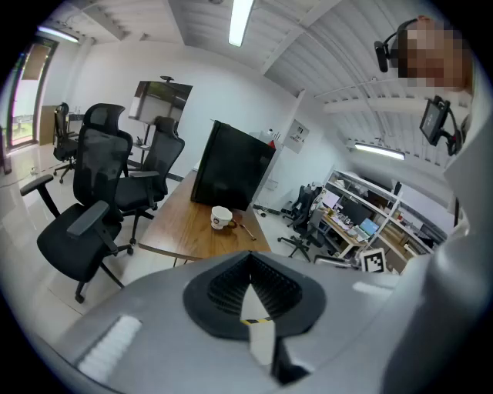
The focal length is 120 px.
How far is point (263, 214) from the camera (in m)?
2.538
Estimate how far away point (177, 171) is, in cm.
209.5
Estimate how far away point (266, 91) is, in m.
1.827
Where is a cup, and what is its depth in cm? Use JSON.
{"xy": [219, 221], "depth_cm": 52.2}
